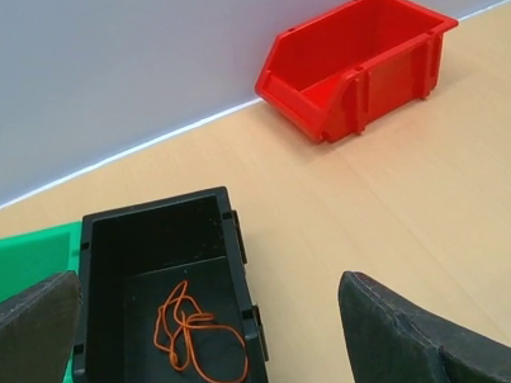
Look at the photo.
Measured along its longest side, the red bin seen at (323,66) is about 0.198 m.
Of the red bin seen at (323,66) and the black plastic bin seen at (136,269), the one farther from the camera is the red bin.
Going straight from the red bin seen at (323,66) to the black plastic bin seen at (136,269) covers 0.330 m.
